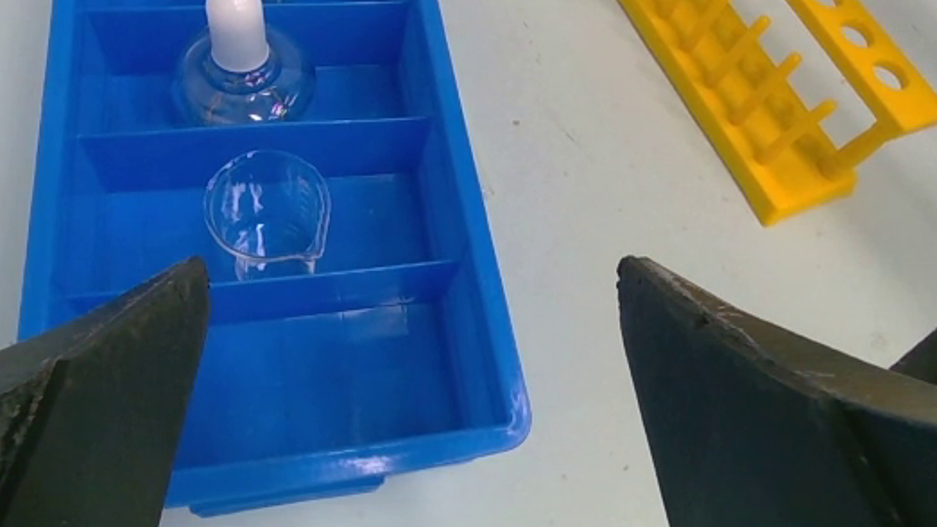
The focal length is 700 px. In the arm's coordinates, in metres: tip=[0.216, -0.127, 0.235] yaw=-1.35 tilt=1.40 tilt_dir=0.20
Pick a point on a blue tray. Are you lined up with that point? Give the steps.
Blue tray: at (357, 371)
Where the gripper would land, going straight down: (358, 458)
Gap right in the picture ≈ -0.003 m
Gap up in the picture ≈ 0.041 m
Picture right, in the arm's axes = (cos(yaw), sin(yaw)) = (cos(-1.35), sin(-1.35)) = (0.219, -0.976)
Picture up, in the arm's axes = (-sin(yaw), cos(yaw)) = (0.976, 0.219)
Move = gap right × picture right + gap up × picture up = -0.003 × (0.219, -0.976) + 0.041 × (0.976, 0.219) = (0.039, 0.012) m
Target = tip + move = (0.216, -0.127) + (0.039, 0.012) = (0.255, -0.115) m
Length of the move = √(0.039² + 0.012²) = 0.041 m
Lined up (within 0.02 m)? 0.041 ≥ 0.02, so no
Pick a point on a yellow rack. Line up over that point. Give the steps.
Yellow rack: at (771, 142)
Where the gripper would land, going straight down: (358, 458)
Gap right in the picture ≈ 0.262 m
Gap up in the picture ≈ 0.199 m
Picture right, in the arm's axes = (cos(yaw), sin(yaw)) = (cos(-1.35), sin(-1.35)) = (0.219, -0.976)
Picture up, in the arm's axes = (-sin(yaw), cos(yaw)) = (0.976, 0.219)
Move = gap right × picture right + gap up × picture up = 0.262 × (0.219, -0.976) + 0.199 × (0.976, 0.219) = (0.252, -0.212) m
Target = tip + move = (0.216, -0.127) + (0.252, -0.212) = (0.468, -0.339) m
Length of the move = √(0.252² + (-0.212)²) = 0.329 m
Lined up before the move (within 0.02 m)? 0.329 ≥ 0.02, so no
